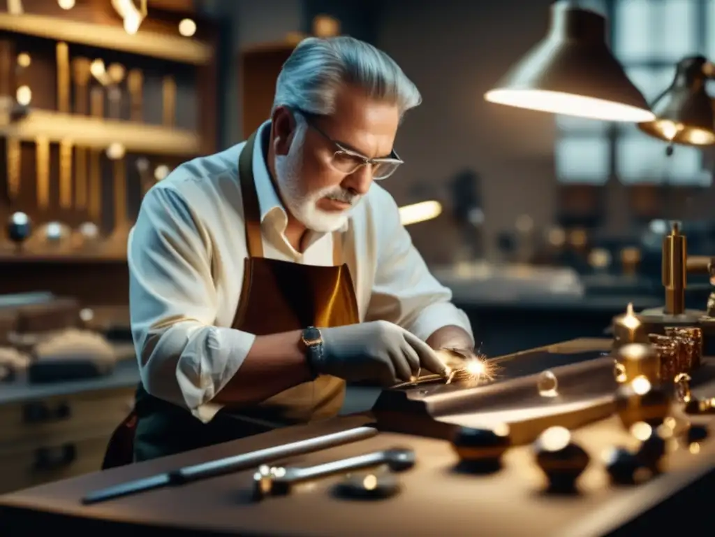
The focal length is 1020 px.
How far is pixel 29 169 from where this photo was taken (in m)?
4.20

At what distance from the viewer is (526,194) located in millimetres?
10031

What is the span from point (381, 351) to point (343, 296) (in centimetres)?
59

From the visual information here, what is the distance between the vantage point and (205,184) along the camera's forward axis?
230cm

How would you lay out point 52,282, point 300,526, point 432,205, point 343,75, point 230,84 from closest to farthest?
point 300,526, point 343,75, point 432,205, point 52,282, point 230,84

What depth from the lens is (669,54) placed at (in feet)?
34.6

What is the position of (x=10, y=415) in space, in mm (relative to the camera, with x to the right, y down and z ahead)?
(-1051, 445, 3084)

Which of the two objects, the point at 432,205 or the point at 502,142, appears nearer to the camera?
the point at 432,205

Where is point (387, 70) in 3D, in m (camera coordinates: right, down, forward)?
(0.06, -0.42, 2.17)

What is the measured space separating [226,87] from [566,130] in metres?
6.20

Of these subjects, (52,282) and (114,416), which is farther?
(52,282)

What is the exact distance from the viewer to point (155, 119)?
478 cm

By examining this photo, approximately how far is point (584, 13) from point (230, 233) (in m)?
0.95

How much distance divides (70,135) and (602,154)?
747 centimetres

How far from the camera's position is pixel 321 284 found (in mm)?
2379

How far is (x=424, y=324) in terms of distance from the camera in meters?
2.54

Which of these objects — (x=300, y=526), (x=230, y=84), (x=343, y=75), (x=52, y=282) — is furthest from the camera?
(x=230, y=84)

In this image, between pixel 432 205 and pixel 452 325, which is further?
pixel 432 205

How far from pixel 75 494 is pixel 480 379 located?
829 mm

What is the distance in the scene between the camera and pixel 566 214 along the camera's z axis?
403 inches

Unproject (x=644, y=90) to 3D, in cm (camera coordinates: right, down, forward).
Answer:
(295, -182, 1046)

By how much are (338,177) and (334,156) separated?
5 centimetres

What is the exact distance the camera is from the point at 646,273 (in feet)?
16.0
